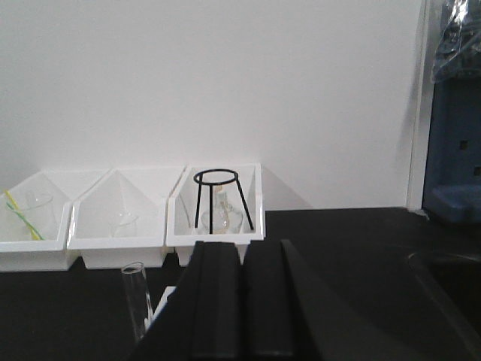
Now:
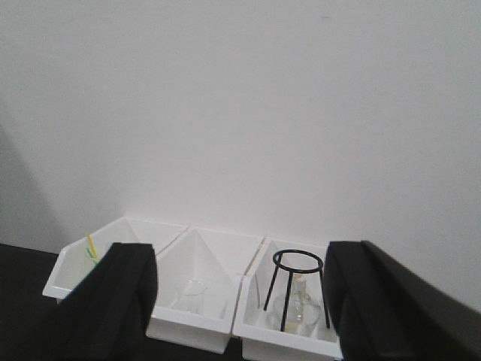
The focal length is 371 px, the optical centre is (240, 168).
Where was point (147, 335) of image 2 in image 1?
[88, 267]
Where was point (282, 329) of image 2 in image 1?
[210, 233]
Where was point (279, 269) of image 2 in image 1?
[202, 188]
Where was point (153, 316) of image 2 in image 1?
[89, 248]
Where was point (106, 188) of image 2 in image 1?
[14, 145]
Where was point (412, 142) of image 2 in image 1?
[301, 57]
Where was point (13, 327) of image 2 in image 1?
out of view
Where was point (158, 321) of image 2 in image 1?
[96, 251]
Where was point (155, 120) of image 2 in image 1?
[53, 66]
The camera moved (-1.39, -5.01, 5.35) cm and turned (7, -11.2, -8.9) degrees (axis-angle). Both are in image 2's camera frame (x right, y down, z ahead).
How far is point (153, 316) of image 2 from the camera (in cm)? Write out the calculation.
Match in image 1: (89, 248)
Lens distortion: small
Corrected for the turn = (89, 248) rotated by (-7, 11.2, 8.9) degrees = (151, 272)
Disparity in y = 272 - 316 = -44 px
Pixels from centre = 272 - 168 = 104 px
Depth = (focal length * move down - pixels from centre * move ahead) / disparity = (371 * (-5.01) - 104 * 5.35) / (-44) = (-1858.71 - 556.4) / (-44) = -2415.11 / (-44) = 54.9 cm
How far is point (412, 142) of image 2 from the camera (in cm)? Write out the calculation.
Match in image 1: (301, 57)
Lens distortion: small
Corrected for the turn = (301, 57) rotated by (-7, 11.2, 8.9) degrees = (390, 117)
Disparity in y = 117 - 142 = -25 px
Pixels from centre = 117 - 168 = -51 px
Depth = (focal length * move down - pixels from centre * move ahead) / disparity = (371 * (-5.01) - (-51) * 5.35) / (-25) = (-1858.71 - (-272.85)) / (-25) = -1585.86 / (-25) = 63.4 cm
